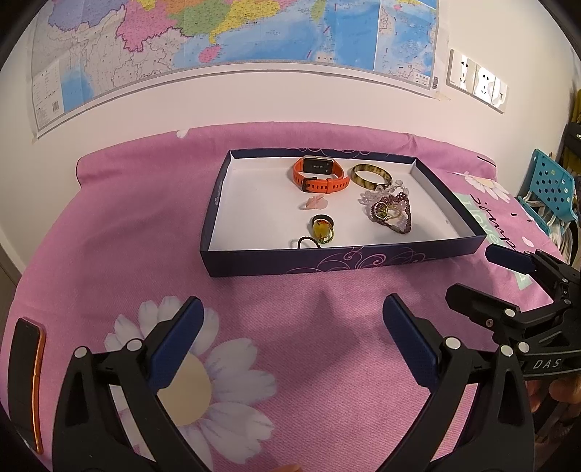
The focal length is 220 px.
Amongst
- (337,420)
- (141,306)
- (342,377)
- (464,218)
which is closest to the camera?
(337,420)

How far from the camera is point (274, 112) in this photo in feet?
1.113

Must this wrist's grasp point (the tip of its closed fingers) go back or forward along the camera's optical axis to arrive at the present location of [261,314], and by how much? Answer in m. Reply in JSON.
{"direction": "forward", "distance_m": 0.024}

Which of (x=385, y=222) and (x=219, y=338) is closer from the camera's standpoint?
(x=219, y=338)

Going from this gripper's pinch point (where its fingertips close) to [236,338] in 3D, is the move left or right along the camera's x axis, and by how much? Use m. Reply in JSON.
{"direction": "left", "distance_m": 0.039}

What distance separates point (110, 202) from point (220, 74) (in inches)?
10.38

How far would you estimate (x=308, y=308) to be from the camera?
0.161m

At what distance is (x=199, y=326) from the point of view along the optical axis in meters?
0.102

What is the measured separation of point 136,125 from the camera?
0.302 m

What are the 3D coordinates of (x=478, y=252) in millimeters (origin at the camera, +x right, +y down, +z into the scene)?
(234, 22, 208)

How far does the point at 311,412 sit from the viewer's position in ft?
0.342

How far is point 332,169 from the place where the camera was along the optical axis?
0.294 metres

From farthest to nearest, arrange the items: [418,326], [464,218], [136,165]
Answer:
[136,165]
[464,218]
[418,326]

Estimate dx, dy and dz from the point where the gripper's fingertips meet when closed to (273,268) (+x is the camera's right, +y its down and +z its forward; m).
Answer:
(-0.015, -0.008, 0.042)

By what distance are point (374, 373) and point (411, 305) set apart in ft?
0.225

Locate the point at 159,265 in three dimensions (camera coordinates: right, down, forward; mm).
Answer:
(-121, 29, 178)

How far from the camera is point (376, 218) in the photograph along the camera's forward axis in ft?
0.760

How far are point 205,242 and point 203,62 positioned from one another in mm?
307

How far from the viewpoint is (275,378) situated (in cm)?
12.1

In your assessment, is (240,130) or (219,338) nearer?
(219,338)

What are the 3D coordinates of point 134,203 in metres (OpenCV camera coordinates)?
(-0.214, -0.042, 0.246)

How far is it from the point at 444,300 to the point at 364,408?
0.122m

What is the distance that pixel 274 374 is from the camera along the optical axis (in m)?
0.123

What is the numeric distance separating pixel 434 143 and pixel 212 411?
553 mm

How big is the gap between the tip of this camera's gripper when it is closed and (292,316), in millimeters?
35

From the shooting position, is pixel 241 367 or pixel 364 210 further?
pixel 364 210

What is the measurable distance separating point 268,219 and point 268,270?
0.069m
